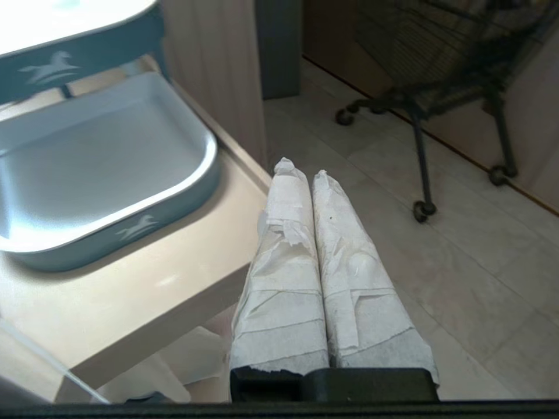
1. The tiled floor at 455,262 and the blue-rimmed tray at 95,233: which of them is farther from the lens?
The tiled floor.
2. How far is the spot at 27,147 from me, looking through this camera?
Approximately 66 cm.
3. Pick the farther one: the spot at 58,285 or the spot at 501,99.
The spot at 501,99.
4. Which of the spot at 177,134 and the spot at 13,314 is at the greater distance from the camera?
The spot at 177,134.
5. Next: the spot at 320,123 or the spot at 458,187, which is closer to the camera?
The spot at 458,187.
